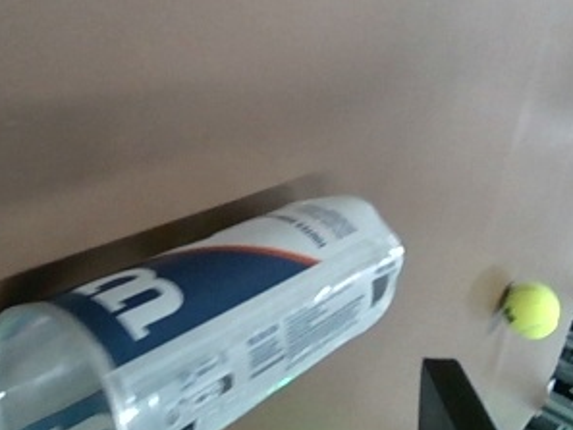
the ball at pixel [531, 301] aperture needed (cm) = 6.9
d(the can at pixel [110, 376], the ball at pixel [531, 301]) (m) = 0.804
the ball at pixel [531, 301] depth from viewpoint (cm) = 92.4
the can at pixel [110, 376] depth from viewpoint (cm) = 24.0
